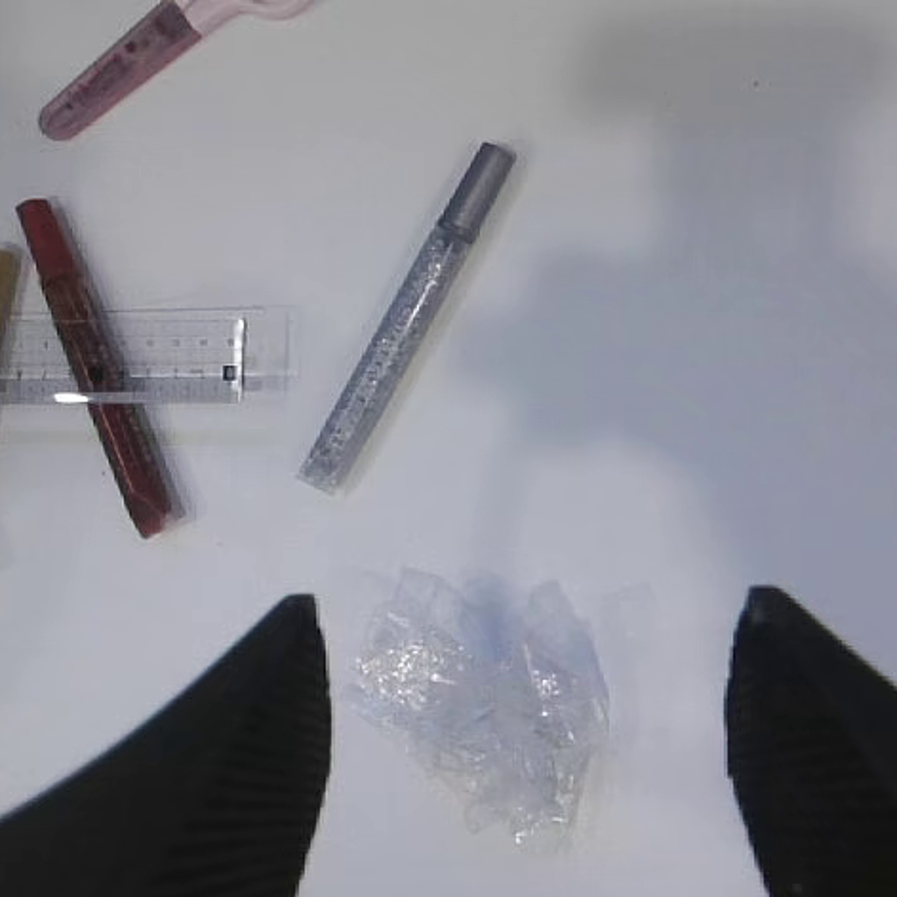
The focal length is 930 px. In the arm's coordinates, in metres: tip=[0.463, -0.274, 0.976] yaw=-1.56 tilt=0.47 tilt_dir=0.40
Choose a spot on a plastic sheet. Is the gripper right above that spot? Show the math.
Plastic sheet: at (480, 715)
Spot straight below the gripper: (621, 504)
Error right in the image ≈ -0.047 m
Error up in the image ≈ -0.068 m
Image right, in the arm's axes = (cos(yaw), sin(yaw)) = (cos(-1.56), sin(-1.56)) = (0.011, -1.000)
Image up, in the arm's axes = (-sin(yaw), cos(yaw)) = (1.000, 0.011)
Move = error right × image right + error up × image up = -0.047 × (0.011, -1.000) + (-0.068) × (1.000, 0.011) = (-0.069, 0.046) m
New position = tip + move = (0.463, -0.274) + (-0.069, 0.046) = (0.394, -0.228) m
Distance to move = √((-0.069)² + 0.046²) = 0.083 m
Lined up (within 0.02 m)? 0.083 ≥ 0.02, so no
